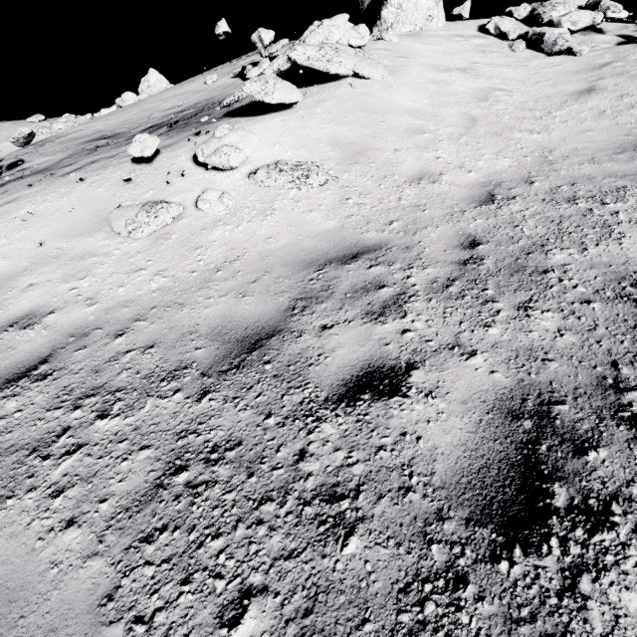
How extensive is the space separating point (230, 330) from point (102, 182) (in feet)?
16.5

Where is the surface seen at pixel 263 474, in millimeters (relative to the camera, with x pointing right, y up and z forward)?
(-332, -938, 1917)

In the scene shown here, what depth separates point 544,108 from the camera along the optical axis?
687cm

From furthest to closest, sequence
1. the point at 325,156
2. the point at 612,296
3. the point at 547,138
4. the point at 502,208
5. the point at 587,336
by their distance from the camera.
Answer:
1. the point at 547,138
2. the point at 325,156
3. the point at 502,208
4. the point at 612,296
5. the point at 587,336

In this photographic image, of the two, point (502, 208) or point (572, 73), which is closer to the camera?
point (502, 208)

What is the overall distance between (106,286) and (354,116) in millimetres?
5238

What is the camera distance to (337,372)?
2.45 meters

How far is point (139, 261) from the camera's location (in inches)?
171

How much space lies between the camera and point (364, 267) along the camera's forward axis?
141 inches

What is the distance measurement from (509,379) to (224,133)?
18.3 feet

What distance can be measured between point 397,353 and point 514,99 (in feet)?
26.2

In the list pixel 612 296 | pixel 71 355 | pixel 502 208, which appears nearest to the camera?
pixel 612 296

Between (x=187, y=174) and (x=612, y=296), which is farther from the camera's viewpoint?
(x=187, y=174)

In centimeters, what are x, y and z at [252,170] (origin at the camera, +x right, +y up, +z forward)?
(-111, 248, 534)

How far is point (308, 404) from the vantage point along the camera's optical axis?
7.41 ft

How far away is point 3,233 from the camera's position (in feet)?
17.6

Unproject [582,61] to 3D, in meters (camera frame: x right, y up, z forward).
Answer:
(6.92, 6.73, 8.34)

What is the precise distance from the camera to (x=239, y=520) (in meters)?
1.74

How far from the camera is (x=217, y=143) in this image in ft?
17.4

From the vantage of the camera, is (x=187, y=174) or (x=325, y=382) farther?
(x=187, y=174)

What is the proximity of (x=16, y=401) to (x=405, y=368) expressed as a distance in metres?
3.27

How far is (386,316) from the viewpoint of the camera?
2887mm

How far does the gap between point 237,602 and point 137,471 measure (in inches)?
40.3
